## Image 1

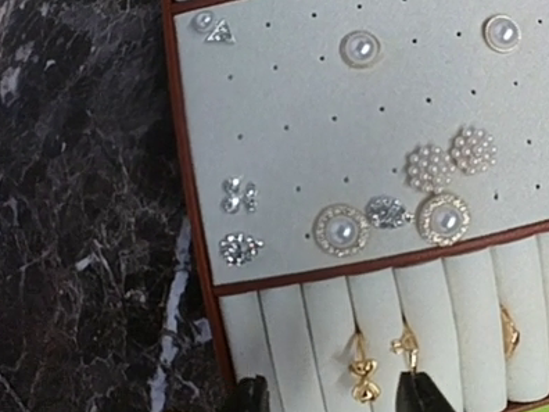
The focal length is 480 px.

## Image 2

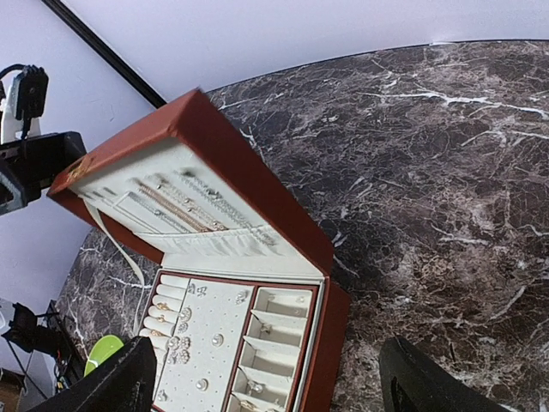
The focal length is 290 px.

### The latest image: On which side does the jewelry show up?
Left

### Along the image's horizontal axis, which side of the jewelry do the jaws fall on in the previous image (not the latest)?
Left

